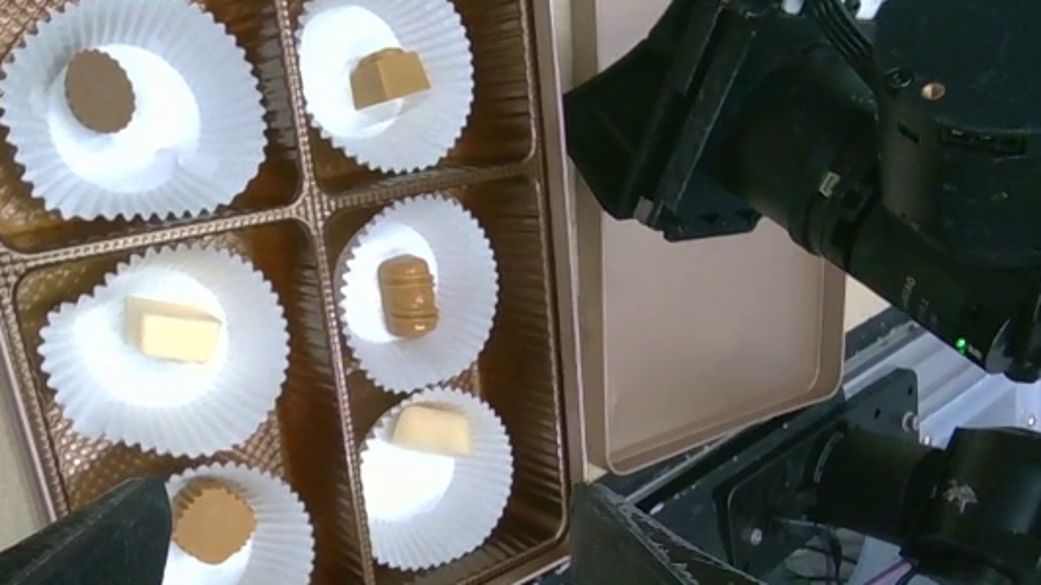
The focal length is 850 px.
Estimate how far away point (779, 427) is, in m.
0.506
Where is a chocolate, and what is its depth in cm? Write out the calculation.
Pixel: (406, 274)
Edges: (401, 257), (415, 336)
Size in the image = √((415 - 401)² + (336 - 257)²) = 80 px
Real size ≈ 3.2 cm
Distance from the camera = focal length × real size / size in the image = 850 × 3.2 / 80 = 34.0 cm
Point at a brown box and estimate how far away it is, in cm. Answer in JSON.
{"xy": [740, 339], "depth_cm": 47.7}
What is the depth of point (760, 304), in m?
0.479
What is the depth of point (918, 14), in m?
0.179
